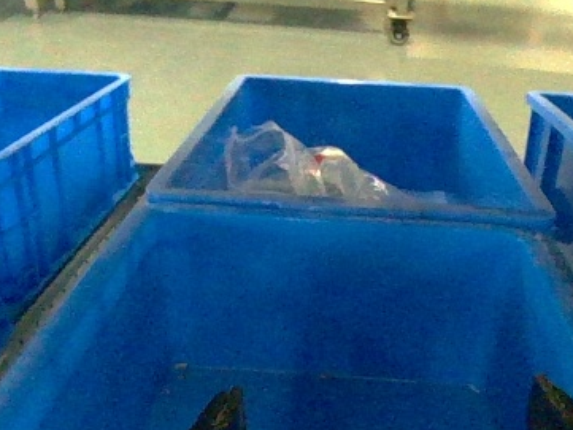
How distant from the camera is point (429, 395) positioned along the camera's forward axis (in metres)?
0.540

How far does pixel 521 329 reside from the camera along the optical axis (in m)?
0.461

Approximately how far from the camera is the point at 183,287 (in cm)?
55.1

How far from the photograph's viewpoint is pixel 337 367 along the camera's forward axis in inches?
22.20

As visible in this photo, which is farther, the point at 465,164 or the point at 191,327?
the point at 465,164

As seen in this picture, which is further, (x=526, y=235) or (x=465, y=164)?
(x=465, y=164)

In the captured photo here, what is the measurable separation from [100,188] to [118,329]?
47.8cm

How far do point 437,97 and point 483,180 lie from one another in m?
0.236

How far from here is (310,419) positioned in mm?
521

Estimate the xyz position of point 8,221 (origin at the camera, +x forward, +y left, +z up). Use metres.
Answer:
(0.655, 0.275, -0.007)

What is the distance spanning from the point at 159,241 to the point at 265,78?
1.618ft

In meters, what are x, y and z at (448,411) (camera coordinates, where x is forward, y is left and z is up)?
(0.522, -0.137, -0.167)

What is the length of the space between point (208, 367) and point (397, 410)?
17.4 centimetres

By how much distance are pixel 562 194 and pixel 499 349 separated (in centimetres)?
35.4

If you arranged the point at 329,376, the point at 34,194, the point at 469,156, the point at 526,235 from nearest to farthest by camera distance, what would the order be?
the point at 526,235
the point at 329,376
the point at 34,194
the point at 469,156

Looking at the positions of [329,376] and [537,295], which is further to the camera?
[329,376]

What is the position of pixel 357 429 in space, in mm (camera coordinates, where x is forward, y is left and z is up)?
(510, -59, -176)

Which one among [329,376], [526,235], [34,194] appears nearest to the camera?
[526,235]

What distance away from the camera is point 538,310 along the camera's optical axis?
17.02 inches

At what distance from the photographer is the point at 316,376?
56.6 cm

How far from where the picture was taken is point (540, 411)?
0.076 metres

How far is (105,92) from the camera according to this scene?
35.20 inches

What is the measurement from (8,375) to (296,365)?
11.28 inches
